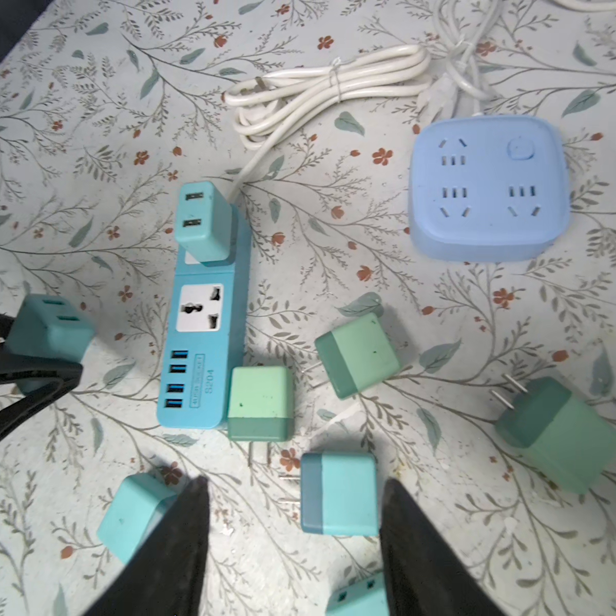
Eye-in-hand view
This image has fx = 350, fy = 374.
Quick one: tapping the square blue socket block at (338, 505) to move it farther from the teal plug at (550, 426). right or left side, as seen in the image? right
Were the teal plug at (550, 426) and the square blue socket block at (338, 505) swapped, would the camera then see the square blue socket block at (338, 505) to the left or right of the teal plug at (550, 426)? right
